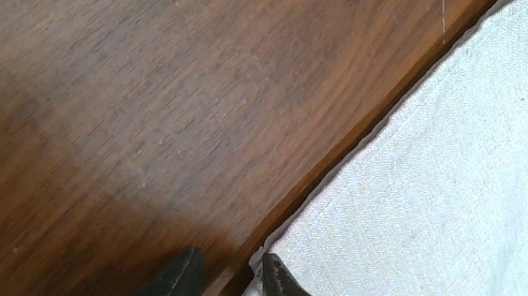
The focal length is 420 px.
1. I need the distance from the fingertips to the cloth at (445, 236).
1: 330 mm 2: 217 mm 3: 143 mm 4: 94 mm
3
